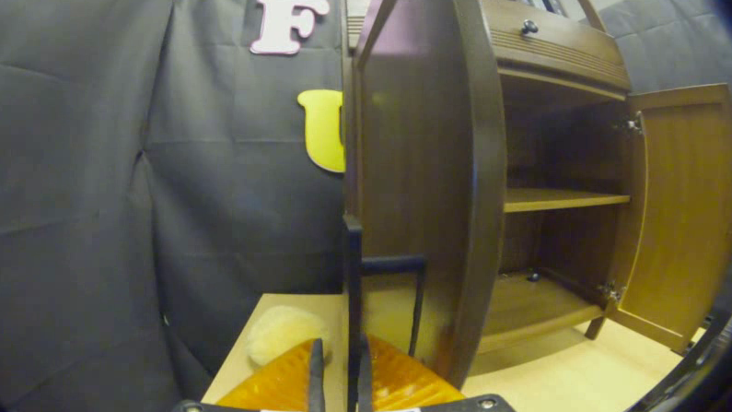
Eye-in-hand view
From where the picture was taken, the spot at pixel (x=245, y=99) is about 0.84 m away.
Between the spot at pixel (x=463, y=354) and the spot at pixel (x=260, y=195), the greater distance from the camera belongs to the spot at pixel (x=260, y=195).
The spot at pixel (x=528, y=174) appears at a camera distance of 0.75 m.
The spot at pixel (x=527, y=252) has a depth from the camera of 0.81 m.
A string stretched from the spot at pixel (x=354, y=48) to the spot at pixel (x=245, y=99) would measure 0.65 m.
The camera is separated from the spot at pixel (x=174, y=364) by 0.73 m.
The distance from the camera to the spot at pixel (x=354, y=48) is 0.33 m.
